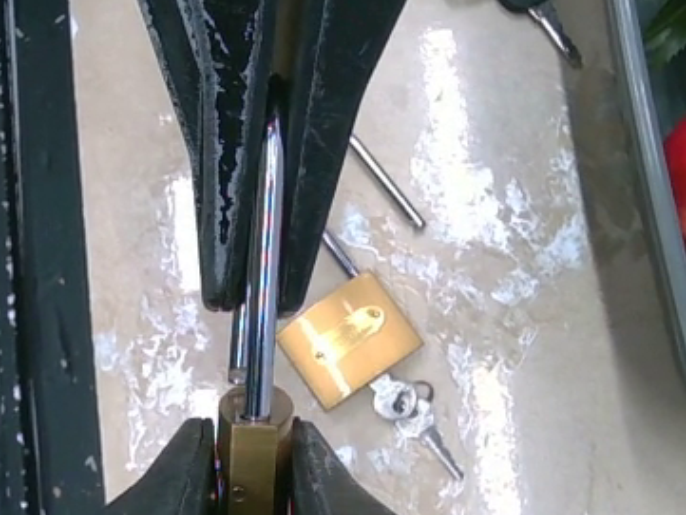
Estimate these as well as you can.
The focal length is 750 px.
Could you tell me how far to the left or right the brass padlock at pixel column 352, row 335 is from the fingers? right by 4.4 cm
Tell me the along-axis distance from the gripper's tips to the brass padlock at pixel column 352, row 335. 14.6 cm
